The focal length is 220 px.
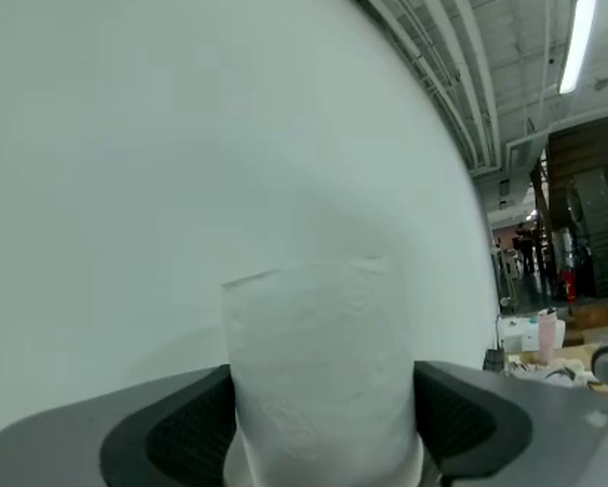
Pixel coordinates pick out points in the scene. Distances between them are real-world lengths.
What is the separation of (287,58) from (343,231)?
0.236 m

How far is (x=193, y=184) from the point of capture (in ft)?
0.455

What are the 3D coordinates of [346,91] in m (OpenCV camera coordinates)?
(0.069, -0.259, 0.335)

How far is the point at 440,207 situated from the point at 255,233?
611mm

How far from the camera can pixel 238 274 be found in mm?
147

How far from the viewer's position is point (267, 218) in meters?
0.173

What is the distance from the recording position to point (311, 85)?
26.3 cm

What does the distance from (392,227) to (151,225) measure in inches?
11.87

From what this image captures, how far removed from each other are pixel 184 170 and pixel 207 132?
0.130 feet

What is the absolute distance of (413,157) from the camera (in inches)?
19.80

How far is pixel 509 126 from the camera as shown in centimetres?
203.6

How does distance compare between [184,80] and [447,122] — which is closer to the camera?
[184,80]

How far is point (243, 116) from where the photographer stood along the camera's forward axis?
17.8 cm

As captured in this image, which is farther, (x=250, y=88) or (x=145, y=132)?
(x=250, y=88)

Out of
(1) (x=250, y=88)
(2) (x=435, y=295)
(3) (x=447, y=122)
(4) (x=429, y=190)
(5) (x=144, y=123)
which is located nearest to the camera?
(5) (x=144, y=123)

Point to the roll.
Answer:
(323, 397)

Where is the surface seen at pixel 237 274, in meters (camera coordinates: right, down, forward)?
(-0.045, 0.021, 0.146)

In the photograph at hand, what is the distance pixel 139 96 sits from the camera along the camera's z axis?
0.121 meters
